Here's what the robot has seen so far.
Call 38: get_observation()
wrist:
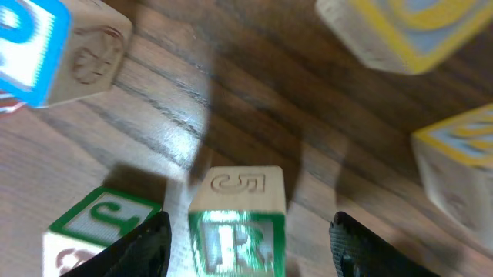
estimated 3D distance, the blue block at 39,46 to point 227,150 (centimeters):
6.5
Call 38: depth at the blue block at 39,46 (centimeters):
6.3
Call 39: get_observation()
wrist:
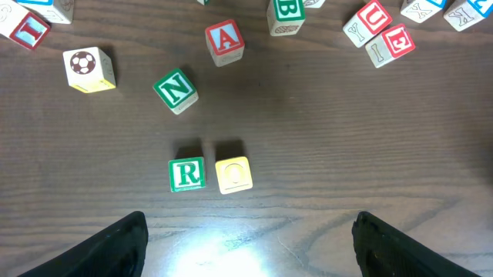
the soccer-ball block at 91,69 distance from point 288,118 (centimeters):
19.3
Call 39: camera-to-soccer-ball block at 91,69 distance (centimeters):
21.9
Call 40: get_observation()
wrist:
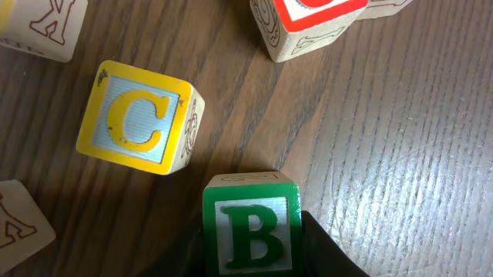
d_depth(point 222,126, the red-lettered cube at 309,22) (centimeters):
2.8
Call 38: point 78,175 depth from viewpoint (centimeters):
11.1
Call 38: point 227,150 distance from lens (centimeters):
10.1
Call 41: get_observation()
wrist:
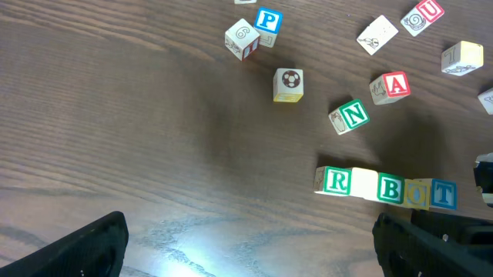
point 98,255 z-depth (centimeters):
8.2
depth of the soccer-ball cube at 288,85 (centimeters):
28.2
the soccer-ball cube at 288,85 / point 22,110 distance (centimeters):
30.4
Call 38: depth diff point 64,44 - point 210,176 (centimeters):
-3.2
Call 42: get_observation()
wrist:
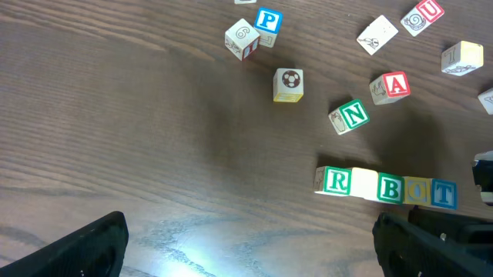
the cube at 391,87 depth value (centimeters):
29.3
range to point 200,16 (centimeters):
32.2
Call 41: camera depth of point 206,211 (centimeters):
27.8
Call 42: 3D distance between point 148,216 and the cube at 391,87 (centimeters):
31.5
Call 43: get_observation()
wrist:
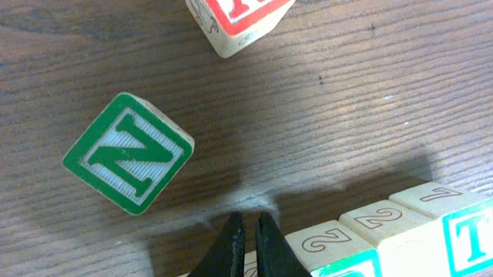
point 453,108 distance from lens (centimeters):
13.6
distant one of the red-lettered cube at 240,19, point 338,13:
point 338,13
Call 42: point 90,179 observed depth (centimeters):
27.4
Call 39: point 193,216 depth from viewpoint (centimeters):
25.0
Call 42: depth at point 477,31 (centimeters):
35.6
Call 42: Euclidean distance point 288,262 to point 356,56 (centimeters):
27.1
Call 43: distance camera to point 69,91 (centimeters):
9.9
